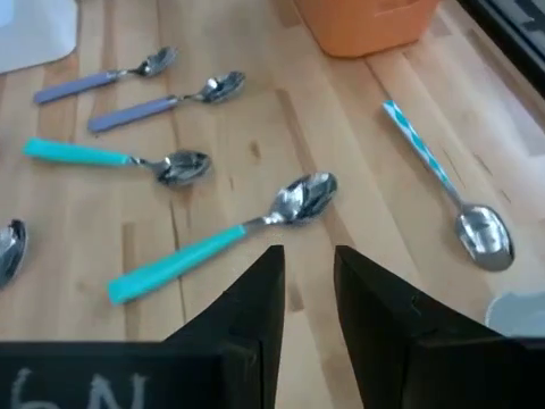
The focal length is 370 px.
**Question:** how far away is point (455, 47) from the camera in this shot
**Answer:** 38.4 cm

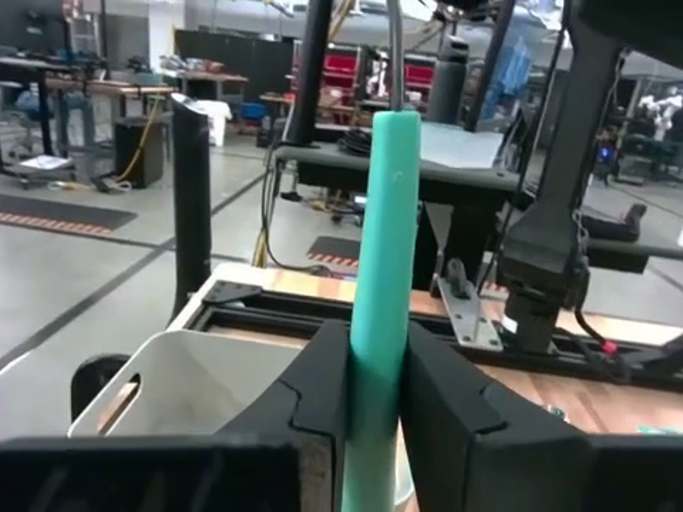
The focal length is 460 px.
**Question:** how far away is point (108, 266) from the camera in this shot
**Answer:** 249.7 cm

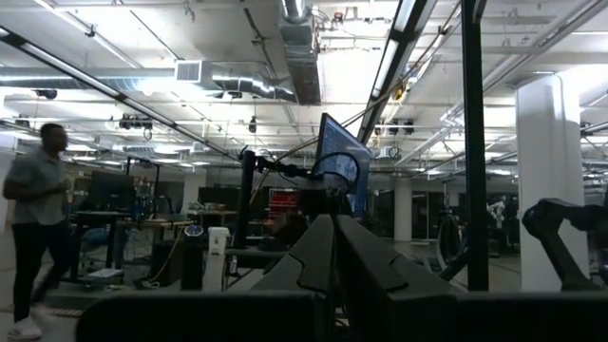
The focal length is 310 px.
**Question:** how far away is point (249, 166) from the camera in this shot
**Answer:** 125.5 cm

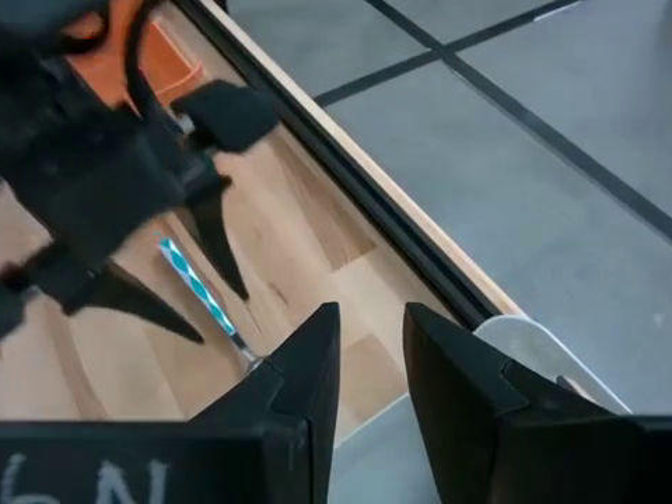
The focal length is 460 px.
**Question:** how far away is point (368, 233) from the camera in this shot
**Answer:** 35.5 cm

